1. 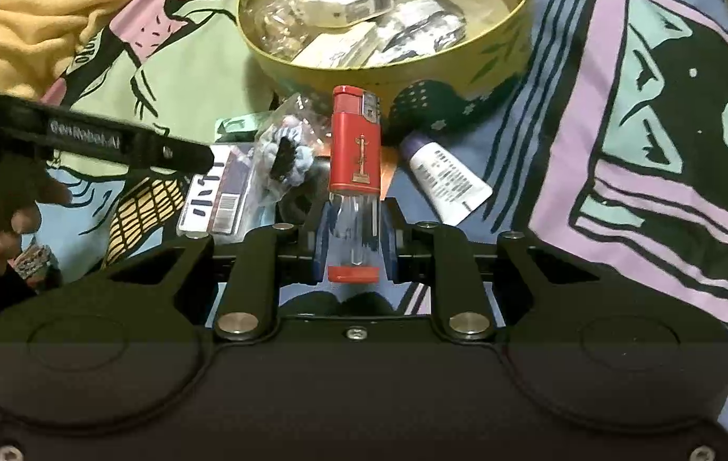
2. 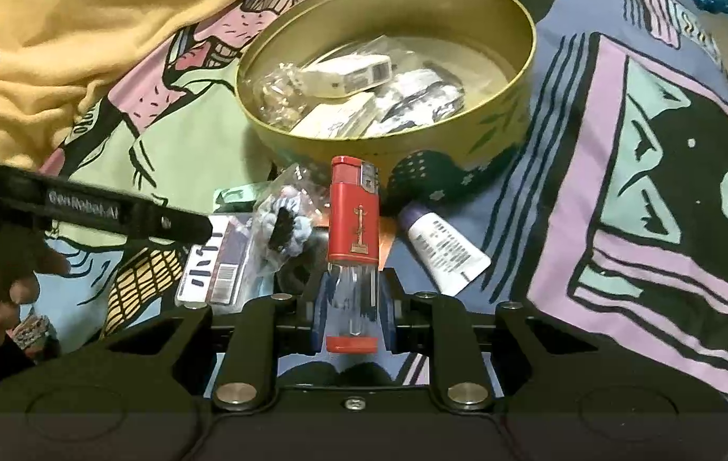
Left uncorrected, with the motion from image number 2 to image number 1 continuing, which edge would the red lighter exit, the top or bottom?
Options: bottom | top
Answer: top
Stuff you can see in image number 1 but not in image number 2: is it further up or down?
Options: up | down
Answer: down
